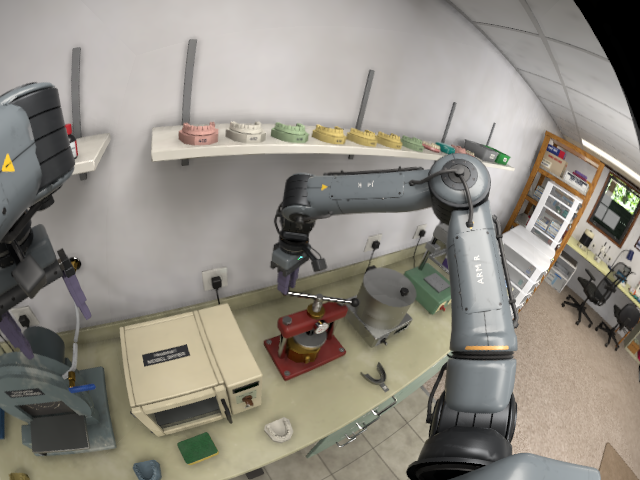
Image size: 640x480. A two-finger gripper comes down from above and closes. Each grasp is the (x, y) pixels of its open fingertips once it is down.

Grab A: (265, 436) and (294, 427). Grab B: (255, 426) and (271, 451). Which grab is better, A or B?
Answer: A

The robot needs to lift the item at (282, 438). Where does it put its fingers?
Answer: [[276, 417], [282, 445]]

